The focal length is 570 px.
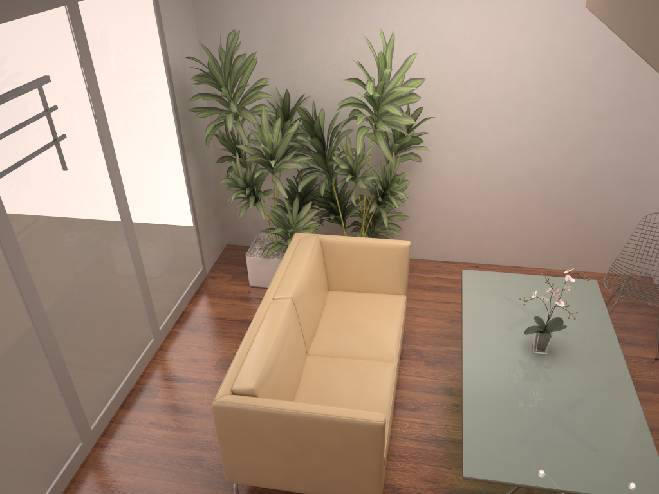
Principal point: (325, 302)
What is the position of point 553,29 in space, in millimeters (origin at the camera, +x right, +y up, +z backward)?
(1643, 1963, -4094)

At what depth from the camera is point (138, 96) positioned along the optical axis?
12.4 ft

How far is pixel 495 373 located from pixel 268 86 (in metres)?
3.01

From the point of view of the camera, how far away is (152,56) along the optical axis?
3.92 m

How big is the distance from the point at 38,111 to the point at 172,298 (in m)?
1.95

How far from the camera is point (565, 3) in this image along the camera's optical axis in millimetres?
3986

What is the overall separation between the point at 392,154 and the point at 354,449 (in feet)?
7.60

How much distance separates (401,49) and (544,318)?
2314mm

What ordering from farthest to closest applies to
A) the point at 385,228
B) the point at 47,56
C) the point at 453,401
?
the point at 385,228, the point at 453,401, the point at 47,56

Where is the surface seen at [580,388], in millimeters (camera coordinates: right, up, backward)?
(1418, -478, -3153)

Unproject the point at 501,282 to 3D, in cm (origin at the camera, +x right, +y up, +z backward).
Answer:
(125, 14, -403)

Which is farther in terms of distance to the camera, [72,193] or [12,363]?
[72,193]

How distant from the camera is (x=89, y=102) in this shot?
326 centimetres

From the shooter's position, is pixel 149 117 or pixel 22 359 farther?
pixel 149 117

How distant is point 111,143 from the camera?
3503 mm

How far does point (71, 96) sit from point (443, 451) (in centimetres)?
297

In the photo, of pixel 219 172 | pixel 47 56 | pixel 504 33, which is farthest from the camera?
pixel 219 172

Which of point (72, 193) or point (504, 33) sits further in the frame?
point (504, 33)

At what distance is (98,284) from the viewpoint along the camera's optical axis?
3515mm

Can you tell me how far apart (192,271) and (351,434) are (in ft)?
8.76

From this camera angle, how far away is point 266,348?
3.08 meters

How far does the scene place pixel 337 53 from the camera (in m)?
4.46

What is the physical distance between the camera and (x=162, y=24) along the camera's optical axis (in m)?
4.00
